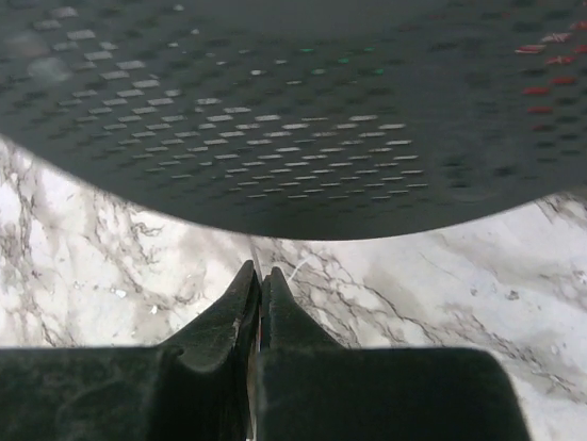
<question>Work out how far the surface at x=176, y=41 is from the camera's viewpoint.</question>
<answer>Roughly 7.4 centimetres.</answer>
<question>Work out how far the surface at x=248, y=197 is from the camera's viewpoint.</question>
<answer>Roughly 10.1 centimetres.</answer>
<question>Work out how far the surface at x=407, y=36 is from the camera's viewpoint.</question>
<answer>Roughly 7.2 centimetres.</answer>
